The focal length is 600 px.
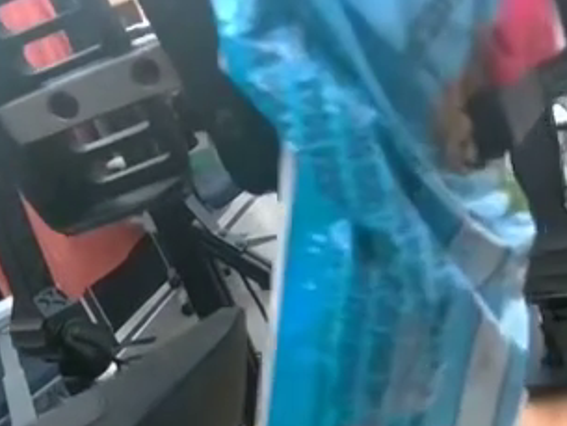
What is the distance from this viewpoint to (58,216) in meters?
0.155

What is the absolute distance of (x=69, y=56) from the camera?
155 mm

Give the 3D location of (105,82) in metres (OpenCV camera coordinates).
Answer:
(-0.041, -0.031, 0.150)

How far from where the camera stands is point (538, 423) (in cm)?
52.2

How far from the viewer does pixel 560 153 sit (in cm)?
46.0

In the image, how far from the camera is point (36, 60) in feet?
0.503

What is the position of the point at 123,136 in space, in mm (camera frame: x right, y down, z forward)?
(-39, -19, 157)

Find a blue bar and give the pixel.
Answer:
(385, 239)

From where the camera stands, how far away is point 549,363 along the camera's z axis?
54.8 cm

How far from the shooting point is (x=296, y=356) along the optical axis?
2.59 inches

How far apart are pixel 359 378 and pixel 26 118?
0.380 feet

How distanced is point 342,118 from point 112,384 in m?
0.045

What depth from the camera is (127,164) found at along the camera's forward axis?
160 mm
